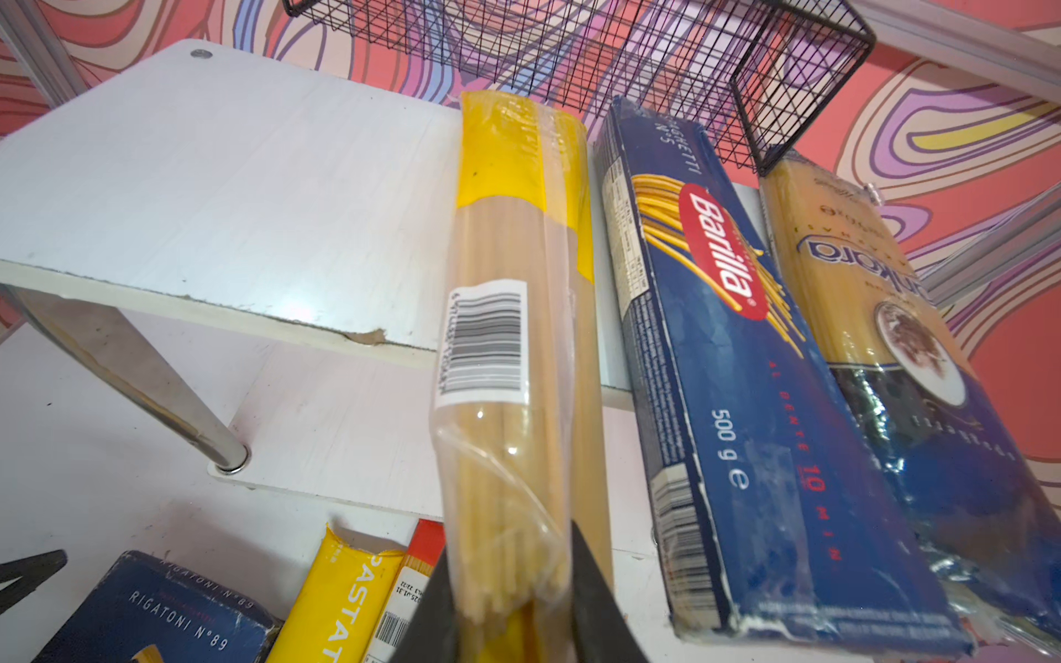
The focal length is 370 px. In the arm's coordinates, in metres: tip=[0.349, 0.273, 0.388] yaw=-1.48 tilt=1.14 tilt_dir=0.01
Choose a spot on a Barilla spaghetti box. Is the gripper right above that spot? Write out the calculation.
Barilla spaghetti box: pixel (790, 556)
Going straight down, the gripper lands at: (489, 561)
Offset right in the image ≈ 0.079 m
Offset up in the image ≈ -0.003 m
Image right, in the arm's axes = (cos(yaw), sin(yaw)) = (cos(-1.48), sin(-1.48)) = (0.091, -0.996)
Image up, in the arm's axes = (-sin(yaw), cos(yaw)) = (0.996, 0.091)
Move = offset right × image right + offset up × image up = 0.079 × (0.091, -0.996) + (-0.003) × (0.996, 0.091) = (0.004, -0.079) m
Goal = tip + move = (0.349, 0.273) + (0.004, -0.079) = (0.353, 0.194) m
Distance to move = √(0.004² + (-0.079)²) = 0.079 m
Lined up (within 0.02 m)? 0.079 ≥ 0.02, so no
